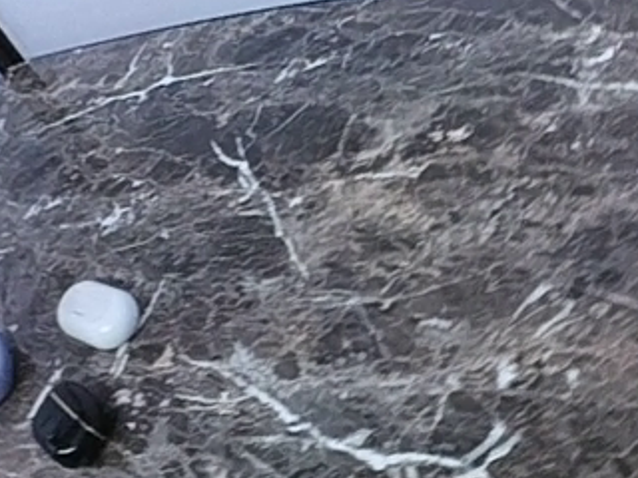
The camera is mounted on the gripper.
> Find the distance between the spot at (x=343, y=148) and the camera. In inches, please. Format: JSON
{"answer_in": 17.4}
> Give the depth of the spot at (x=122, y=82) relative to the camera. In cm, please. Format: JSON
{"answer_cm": 64.0}
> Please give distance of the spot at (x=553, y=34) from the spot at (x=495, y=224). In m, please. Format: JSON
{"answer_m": 0.164}
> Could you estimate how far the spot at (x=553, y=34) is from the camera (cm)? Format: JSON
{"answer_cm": 42.7}
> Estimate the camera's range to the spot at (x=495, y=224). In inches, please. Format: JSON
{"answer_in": 13.8}
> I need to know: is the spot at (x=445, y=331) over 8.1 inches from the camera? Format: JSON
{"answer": true}
